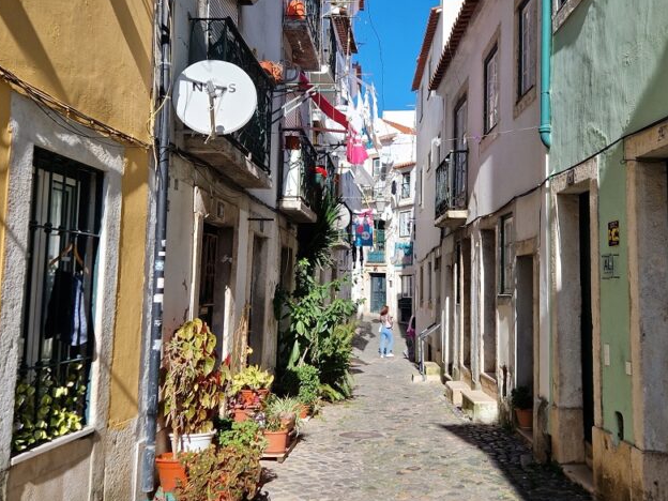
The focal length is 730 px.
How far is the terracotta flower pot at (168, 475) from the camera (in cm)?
635.9
